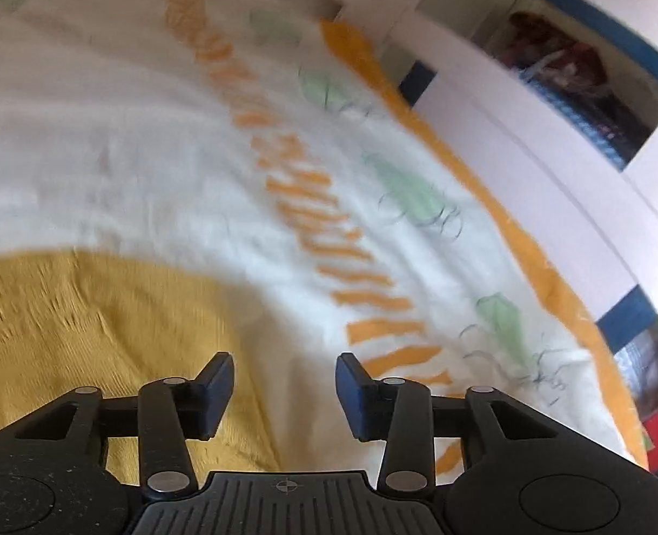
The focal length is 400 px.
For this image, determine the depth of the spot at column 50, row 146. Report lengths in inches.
About 9.5 in.
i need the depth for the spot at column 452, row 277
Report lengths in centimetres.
That's 42.9 cm.
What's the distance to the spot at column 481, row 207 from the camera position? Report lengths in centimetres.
Estimated at 61.6 cm.
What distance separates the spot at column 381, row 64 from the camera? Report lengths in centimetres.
96.0 cm from the camera.
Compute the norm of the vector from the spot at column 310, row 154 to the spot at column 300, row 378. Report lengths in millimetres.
approx 299 mm
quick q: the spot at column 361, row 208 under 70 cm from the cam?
Yes.
